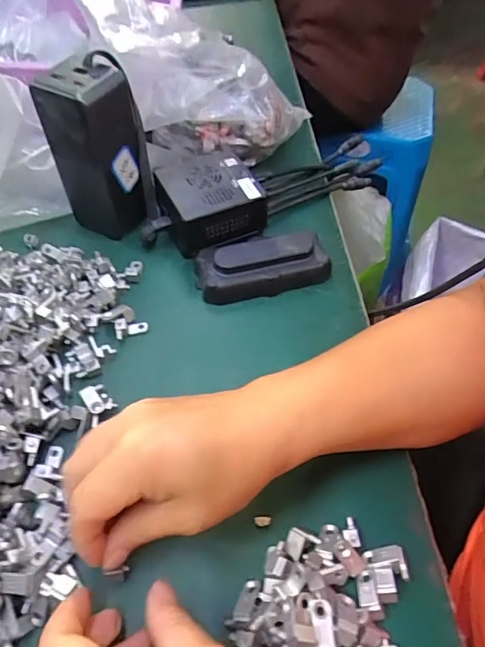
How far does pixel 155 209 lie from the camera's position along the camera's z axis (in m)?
0.435

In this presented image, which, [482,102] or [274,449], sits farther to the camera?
[482,102]

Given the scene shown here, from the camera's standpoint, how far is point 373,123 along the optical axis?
88.7 cm

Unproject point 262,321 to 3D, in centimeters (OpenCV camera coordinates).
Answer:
(1.6, -0.2, 37.8)

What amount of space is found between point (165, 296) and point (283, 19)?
0.563m

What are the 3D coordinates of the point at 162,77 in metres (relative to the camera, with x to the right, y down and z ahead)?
(-0.068, -0.209, 0.400)

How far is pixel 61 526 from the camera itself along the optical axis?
0.261m

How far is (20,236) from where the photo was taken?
0.420 metres

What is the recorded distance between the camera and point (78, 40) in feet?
1.744

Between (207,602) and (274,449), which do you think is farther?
(207,602)

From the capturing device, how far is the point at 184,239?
1.283 ft

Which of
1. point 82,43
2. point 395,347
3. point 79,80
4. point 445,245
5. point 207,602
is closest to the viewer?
point 207,602

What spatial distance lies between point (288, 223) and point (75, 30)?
36.4 centimetres

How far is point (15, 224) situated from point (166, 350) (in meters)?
0.183

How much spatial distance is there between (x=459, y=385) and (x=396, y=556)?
0.340 feet

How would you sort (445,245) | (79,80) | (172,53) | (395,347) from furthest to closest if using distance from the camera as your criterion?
1. (445,245)
2. (172,53)
3. (79,80)
4. (395,347)

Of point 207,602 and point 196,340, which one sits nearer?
point 207,602

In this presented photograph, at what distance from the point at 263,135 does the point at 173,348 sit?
222 millimetres

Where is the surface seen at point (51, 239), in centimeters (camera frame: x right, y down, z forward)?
(-17.3, -7.6, 42.7)

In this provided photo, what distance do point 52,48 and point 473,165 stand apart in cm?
143.2

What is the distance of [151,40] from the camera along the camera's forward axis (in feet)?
1.280

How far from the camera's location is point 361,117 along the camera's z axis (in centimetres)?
85.3

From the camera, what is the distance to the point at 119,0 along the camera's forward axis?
0.405 metres
